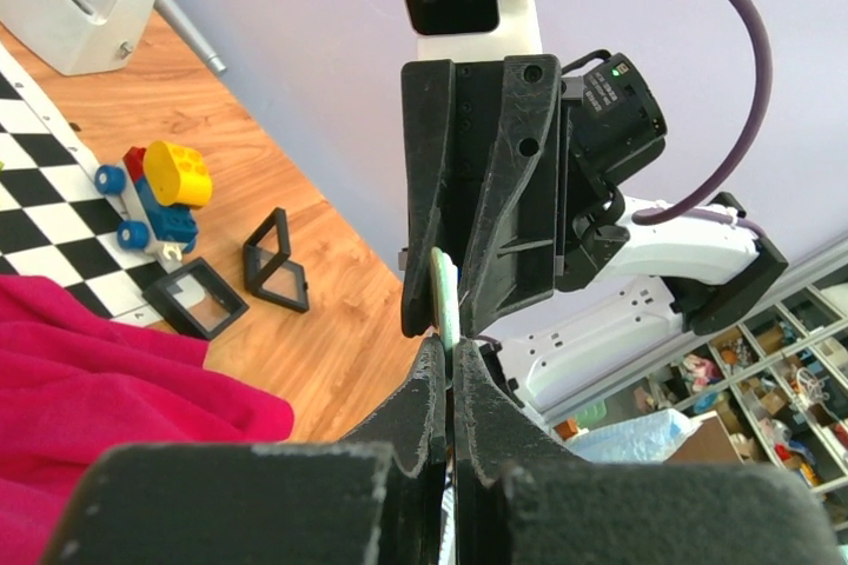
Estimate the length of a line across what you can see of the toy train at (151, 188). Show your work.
Actual span ≈ 9.9 cm
Edge pixels: (135, 249), (165, 141)
Span in the image = √((165 − 135)² + (249 − 141)²) = 112 px
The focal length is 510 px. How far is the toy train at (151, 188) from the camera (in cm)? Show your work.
Depth = focal length × actual span / span in the image = 510 × 9.9 / 112 = 45.1 cm
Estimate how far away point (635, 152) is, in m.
0.299
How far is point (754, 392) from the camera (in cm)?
474.9
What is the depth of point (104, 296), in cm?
41.1
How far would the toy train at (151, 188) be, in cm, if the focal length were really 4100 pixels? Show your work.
Depth = focal length × actual span / span in the image = 4100 × 9.9 / 112 = 362.4 cm
